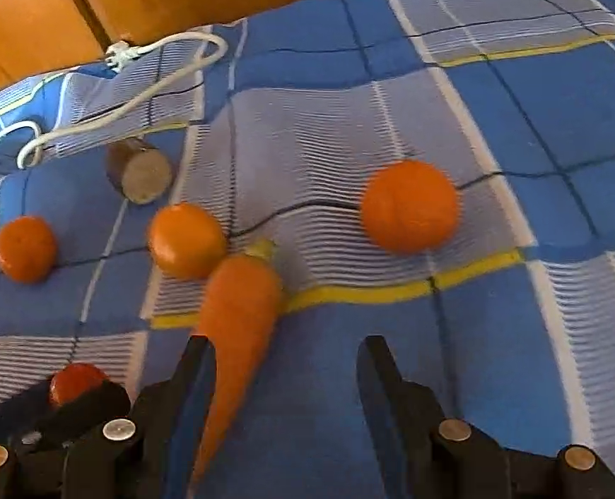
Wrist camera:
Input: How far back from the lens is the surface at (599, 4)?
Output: 10.1 inches
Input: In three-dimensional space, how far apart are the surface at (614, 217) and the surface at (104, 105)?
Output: 14.8 inches
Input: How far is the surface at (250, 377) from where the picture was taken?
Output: 5.9 inches
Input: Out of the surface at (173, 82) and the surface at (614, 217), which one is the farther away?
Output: the surface at (173, 82)
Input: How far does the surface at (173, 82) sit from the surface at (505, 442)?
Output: 12.8 inches
